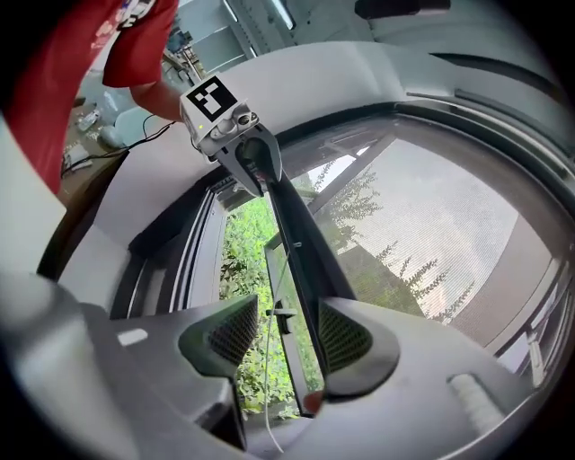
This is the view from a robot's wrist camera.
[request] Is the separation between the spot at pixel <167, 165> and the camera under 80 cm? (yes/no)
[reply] Yes.
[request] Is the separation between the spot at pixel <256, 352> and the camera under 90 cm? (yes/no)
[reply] Yes.
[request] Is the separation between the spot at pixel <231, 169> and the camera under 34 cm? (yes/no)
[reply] Yes.
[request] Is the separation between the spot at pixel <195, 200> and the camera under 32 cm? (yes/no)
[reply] No.
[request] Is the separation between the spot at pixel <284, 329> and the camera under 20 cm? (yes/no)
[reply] No.
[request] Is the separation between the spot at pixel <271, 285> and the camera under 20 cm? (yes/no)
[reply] No.
